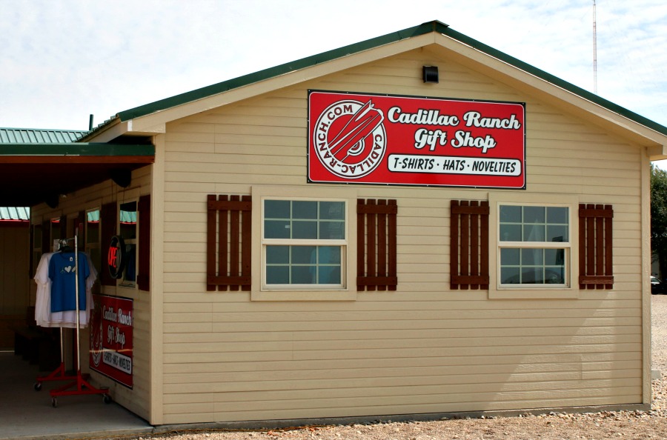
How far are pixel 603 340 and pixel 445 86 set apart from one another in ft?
11.9

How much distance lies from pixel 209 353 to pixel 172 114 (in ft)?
8.18

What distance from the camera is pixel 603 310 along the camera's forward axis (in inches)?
390

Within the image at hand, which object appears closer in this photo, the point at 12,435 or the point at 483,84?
the point at 12,435

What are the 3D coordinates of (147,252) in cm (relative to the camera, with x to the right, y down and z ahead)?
(-197, 34, 858)

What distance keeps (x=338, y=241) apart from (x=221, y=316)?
150cm

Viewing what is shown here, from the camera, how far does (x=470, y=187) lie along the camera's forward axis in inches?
372

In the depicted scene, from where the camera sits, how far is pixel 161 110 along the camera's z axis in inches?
319

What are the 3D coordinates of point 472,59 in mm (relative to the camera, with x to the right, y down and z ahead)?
(1581, -1825, 9242)

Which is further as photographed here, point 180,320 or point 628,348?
point 628,348

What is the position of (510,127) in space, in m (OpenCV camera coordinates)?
(2.09, -1.10, 9.62)

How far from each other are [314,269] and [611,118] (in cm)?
405

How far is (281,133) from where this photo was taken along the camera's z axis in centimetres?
882

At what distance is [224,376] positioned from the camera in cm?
849

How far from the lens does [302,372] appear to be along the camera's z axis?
877cm

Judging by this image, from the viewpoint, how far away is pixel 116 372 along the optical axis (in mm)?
9547

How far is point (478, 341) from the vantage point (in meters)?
9.38

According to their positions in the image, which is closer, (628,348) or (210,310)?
(210,310)

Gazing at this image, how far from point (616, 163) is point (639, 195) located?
0.53 metres

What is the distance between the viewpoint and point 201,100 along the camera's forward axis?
8.33 m

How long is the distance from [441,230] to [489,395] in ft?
6.55
